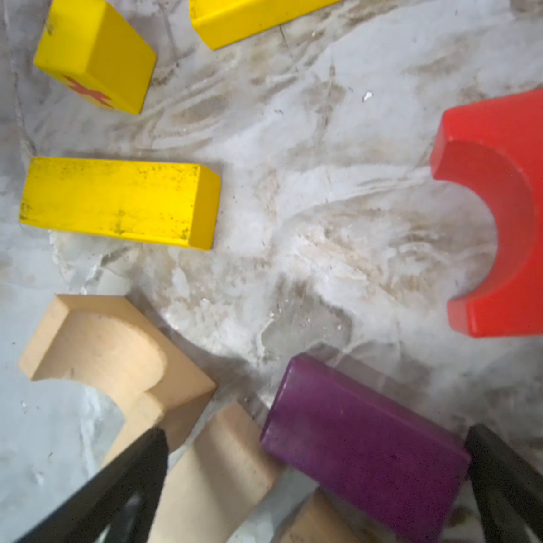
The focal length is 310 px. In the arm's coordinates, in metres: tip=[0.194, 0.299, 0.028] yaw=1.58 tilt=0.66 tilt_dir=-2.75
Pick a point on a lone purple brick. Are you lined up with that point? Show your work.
Lone purple brick: at (363, 451)
Where the gripper would land, going straight down: (319, 443)
Gap right in the picture ≈ 0.014 m
Gap up in the picture ≈ 0.000 m
Picture right, in the arm's axes = (cos(yaw), sin(yaw)) = (cos(1.58), sin(1.58)) = (-0.009, 1.000)
Picture up, in the arm's axes = (-sin(yaw), cos(yaw)) = (-1.000, -0.009)
Move = gap right × picture right + gap up × picture up = 0.014 × (-0.009, 1.000) + 0.000 × (-1.000, -0.009) = (0.000, 0.014) m
Goal = tip + move = (0.194, 0.299) + (0.000, 0.014) = (0.194, 0.313) m
Length of the move = √(0.000² + 0.014²) = 0.014 m
Lined up (within 0.02 m)? 0.014 < 0.02, so yes
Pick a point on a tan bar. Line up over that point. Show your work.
Tan bar: at (218, 474)
Where the gripper would land, going straight down: (319, 443)
Gap right in the picture ≈ -0.034 m
Gap up in the picture ≈ -0.013 m
Picture right, in the arm's axes = (cos(yaw), sin(yaw)) = (cos(1.58), sin(1.58)) = (-0.009, 1.000)
Picture up, in the arm's axes = (-sin(yaw), cos(yaw)) = (-1.000, -0.009)
Move = gap right × picture right + gap up × picture up = -0.034 × (-0.009, 1.000) + (-0.013) × (-1.000, -0.009) = (0.013, -0.034) m
Goal = tip + move = (0.194, 0.299) + (0.013, -0.034) = (0.207, 0.265) m
Length of the move = √(0.013² + (-0.034)²) = 0.036 m
Lined up already (within 0.02 m)? 0.036 ≥ 0.02, so no
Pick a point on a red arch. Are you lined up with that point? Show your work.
Red arch: at (537, 211)
Where the gripper would land, going straight down: (319, 443)
Gap right in the picture ≈ 0.059 m
Gap up in the picture ≈ 0.060 m
Picture right, in the arm's axes = (cos(yaw), sin(yaw)) = (cos(1.58), sin(1.58)) = (-0.009, 1.000)
Picture up, in the arm's axes = (-sin(yaw), cos(yaw)) = (-1.000, -0.009)
Move = gap right × picture right + gap up × picture up = 0.059 × (-0.009, 1.000) + 0.060 × (-1.000, -0.009) = (-0.061, 0.058) m
Goal = tip + move = (0.194, 0.299) + (-0.061, 0.058) = (0.133, 0.357) m
Length of the move = √((-0.061)² + 0.058²) = 0.084 m
Lined up (within 0.02 m)? 0.084 ≥ 0.02, so no
